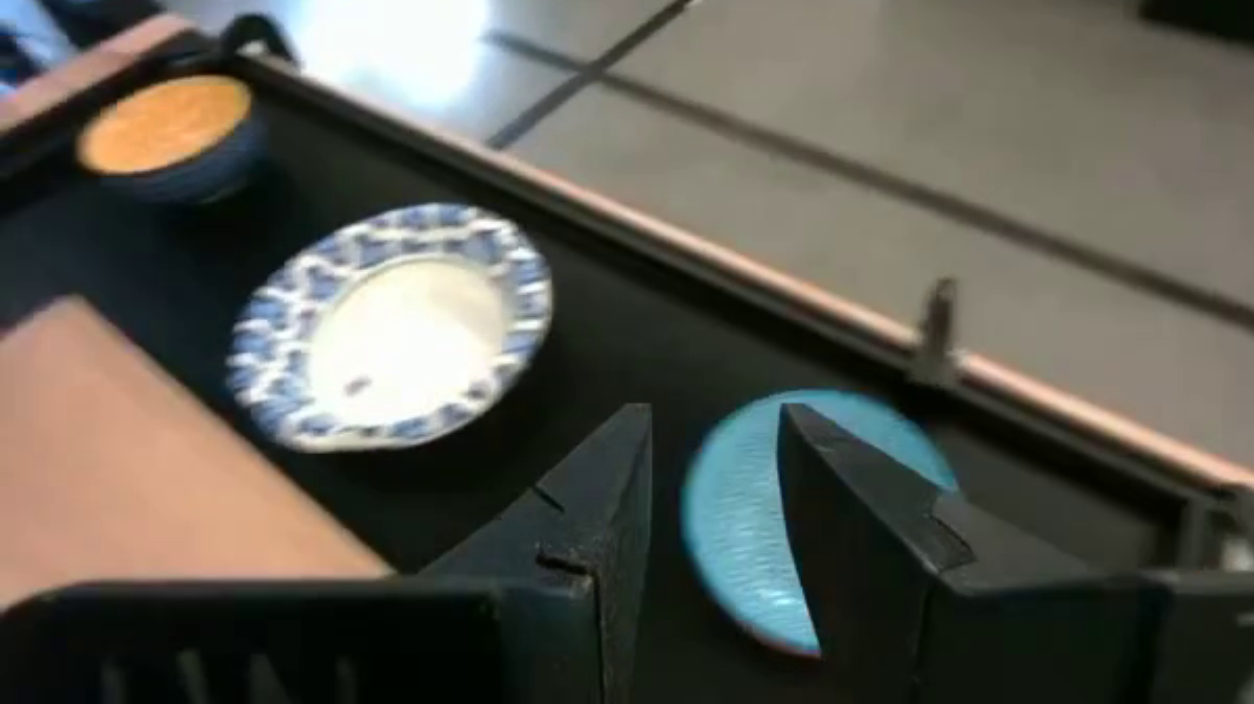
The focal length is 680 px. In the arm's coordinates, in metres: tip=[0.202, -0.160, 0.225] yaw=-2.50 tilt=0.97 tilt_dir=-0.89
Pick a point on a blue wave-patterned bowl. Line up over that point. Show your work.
Blue wave-patterned bowl: pixel (391, 329)
Where the gripper would land: (723, 665)
Gap right in the picture ≈ -0.182 m
Gap up in the picture ≈ 0.174 m
Picture right, in the arm's axes = (cos(yaw), sin(yaw)) = (cos(-2.50), sin(-2.50)) = (-0.801, -0.598)
Picture up, in the arm's axes = (-sin(yaw), cos(yaw)) = (0.598, -0.801)
Move = gap right × picture right + gap up × picture up = -0.182 × (-0.801, -0.598) + 0.174 × (0.598, -0.801) = (0.250, -0.031) m
Goal = tip + move = (0.202, -0.160) + (0.250, -0.031) = (0.452, -0.191) m
Length of the move = √(0.250² + (-0.031)²) = 0.252 m
Lined up before the move (within 0.02 m)? 0.252 ≥ 0.02, so no
